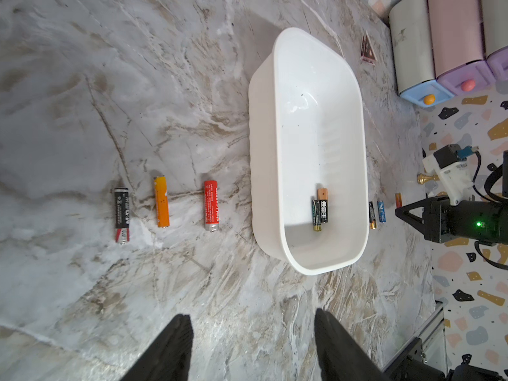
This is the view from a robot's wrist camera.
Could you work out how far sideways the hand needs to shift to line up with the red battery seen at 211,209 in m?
0.043 meters left
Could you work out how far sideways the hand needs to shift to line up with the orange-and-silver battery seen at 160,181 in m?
0.085 meters left
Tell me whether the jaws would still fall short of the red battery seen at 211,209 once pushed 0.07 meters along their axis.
Yes
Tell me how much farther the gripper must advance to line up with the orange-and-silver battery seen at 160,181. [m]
About 0.119 meters
